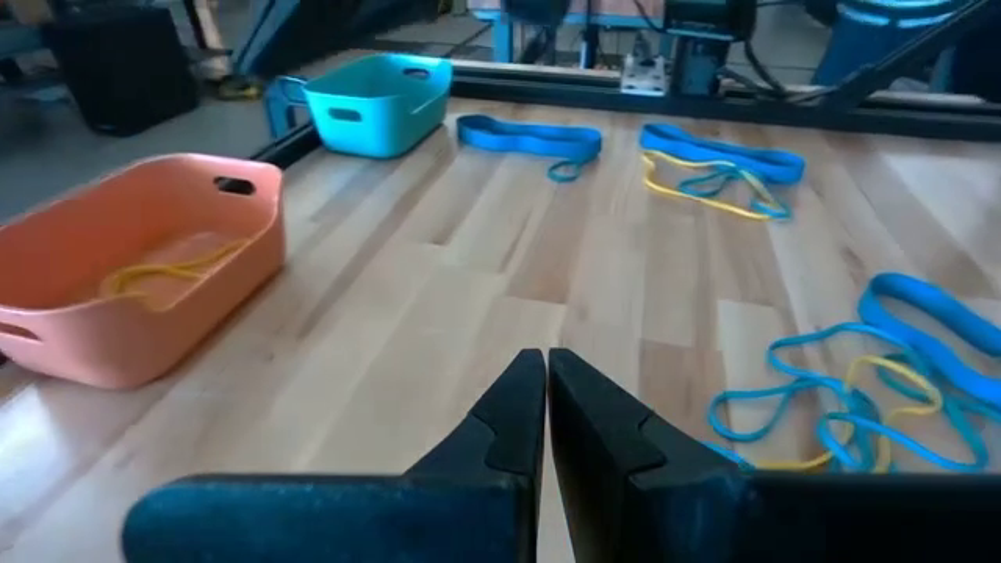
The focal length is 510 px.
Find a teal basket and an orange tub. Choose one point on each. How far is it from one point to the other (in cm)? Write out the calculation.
Teal basket: pixel (377, 100), depth: about 43.0 cm
Orange tub: pixel (102, 337), depth: about 21.6 cm
Gap in the image plane: about 19.1 cm
Depth gap = 43.0 - 21.6 = 21.4 cm
Straight-line distance = sqrt(gap in the image plane^2 + depth gap^2) = sqrt(19.1^2 + 21.4^2) = 28.7 cm
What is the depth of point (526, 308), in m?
0.299
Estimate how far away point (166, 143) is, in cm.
276.7
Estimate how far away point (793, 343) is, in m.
0.275
